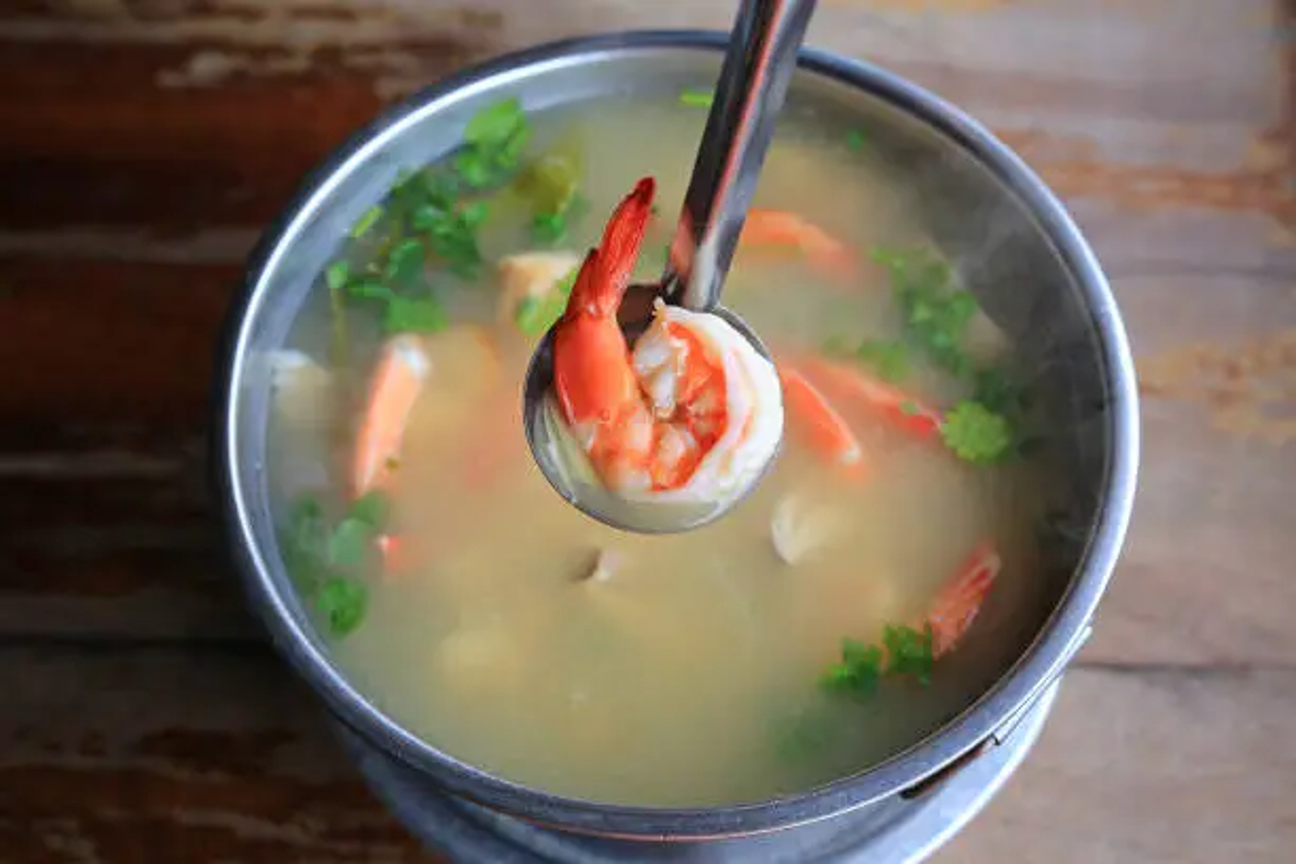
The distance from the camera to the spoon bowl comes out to 483mm.
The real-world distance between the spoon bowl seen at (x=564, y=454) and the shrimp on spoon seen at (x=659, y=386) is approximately 29mm.
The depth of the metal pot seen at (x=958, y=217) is 532mm.
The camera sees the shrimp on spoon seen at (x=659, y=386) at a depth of 468mm.
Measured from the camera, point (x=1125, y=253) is 576mm away.
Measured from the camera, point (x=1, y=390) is 555mm away.
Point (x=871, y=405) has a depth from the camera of 523mm.
